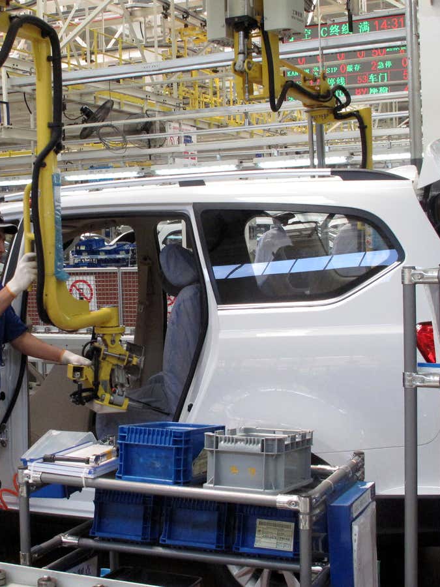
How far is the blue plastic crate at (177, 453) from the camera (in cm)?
299.8
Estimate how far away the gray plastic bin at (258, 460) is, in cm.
283.6
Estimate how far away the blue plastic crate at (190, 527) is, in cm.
299.8
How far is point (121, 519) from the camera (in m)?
3.100
